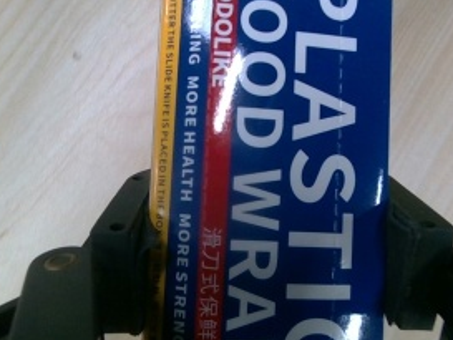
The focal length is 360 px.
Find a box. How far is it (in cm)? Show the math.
Position in the image: (267, 189)
Edges: (153, 166), (387, 174)
Size in pixels = √((387 - 153)² + (174 - 166)²) = 234 px
Real size ≈ 5.2 cm
Depth = focal length × real size / size in pixels = 360 × 5.2 / 234 = 8.0 cm
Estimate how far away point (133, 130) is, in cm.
15.5
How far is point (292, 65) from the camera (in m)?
0.080
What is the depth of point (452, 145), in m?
0.187
